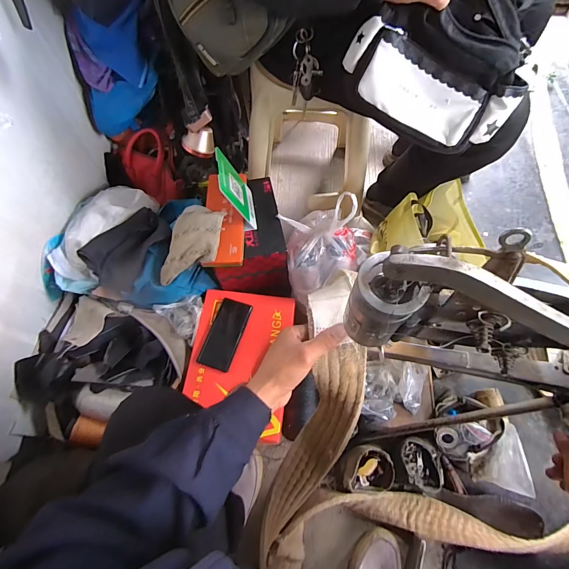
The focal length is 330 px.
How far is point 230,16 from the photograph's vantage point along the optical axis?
0.485m

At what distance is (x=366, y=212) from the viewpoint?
0.998m

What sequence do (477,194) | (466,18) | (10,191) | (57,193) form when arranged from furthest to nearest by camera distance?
1. (477,194)
2. (57,193)
3. (10,191)
4. (466,18)

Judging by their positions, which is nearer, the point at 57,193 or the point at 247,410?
the point at 247,410

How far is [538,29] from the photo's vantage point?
0.678 metres

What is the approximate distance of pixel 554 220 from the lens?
39.76 inches

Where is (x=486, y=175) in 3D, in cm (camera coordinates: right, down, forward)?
(65.3, -35.2, 107.7)

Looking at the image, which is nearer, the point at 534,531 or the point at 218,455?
the point at 218,455

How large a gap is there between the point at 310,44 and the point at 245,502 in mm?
819

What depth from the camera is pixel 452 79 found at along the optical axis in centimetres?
48.7

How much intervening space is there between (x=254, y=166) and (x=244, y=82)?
7.88 inches

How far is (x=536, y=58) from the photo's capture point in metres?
1.287

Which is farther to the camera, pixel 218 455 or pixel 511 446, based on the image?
pixel 511 446

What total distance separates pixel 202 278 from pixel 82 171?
0.399 metres

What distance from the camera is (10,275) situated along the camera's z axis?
0.635m

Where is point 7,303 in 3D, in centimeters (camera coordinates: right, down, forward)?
(-52.2, 3.6, 63.0)

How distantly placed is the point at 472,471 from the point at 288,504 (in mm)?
426

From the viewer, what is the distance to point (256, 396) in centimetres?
38.1

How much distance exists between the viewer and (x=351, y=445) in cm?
70.7

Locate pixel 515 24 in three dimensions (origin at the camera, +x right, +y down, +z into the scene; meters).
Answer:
(0.320, -0.360, 0.462)

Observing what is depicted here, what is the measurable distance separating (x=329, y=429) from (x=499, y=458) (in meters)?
0.419

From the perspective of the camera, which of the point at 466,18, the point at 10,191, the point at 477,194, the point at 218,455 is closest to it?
the point at 218,455
